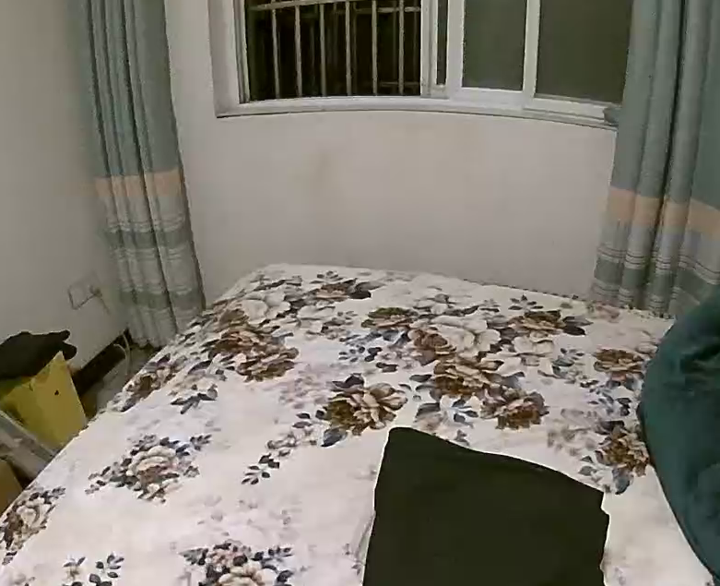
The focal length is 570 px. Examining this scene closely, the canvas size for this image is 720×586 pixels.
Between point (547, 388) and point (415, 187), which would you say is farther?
point (415, 187)

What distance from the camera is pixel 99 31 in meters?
1.84

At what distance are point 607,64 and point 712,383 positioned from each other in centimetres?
105.3

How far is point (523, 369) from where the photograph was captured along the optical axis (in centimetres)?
118.1

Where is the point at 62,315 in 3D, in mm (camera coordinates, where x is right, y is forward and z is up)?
(-1248, 2121, -24)

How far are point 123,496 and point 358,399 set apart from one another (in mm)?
515

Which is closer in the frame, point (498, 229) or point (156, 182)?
point (498, 229)

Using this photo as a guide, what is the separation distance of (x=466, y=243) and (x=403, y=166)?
0.32 m

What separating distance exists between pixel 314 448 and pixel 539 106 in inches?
47.03

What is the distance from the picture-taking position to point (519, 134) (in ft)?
5.16

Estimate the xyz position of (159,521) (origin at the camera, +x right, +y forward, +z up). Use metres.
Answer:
(-0.361, 0.875, -0.379)

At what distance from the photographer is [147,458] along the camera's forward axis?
1029 millimetres

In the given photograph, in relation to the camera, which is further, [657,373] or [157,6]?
[157,6]

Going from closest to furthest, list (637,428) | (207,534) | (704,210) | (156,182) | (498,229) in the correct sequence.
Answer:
(207,534) < (637,428) < (704,210) < (498,229) < (156,182)

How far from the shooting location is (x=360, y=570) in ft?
2.52

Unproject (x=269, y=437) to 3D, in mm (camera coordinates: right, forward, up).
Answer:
(-181, 1061, -278)

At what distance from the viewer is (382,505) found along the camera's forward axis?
0.66m

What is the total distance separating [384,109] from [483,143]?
33.1cm

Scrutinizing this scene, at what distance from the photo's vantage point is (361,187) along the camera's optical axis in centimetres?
184.8

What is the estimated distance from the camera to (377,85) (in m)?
1.83

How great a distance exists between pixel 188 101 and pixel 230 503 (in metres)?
1.60

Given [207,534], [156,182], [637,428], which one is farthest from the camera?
[156,182]

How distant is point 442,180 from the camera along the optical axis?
172.4 centimetres
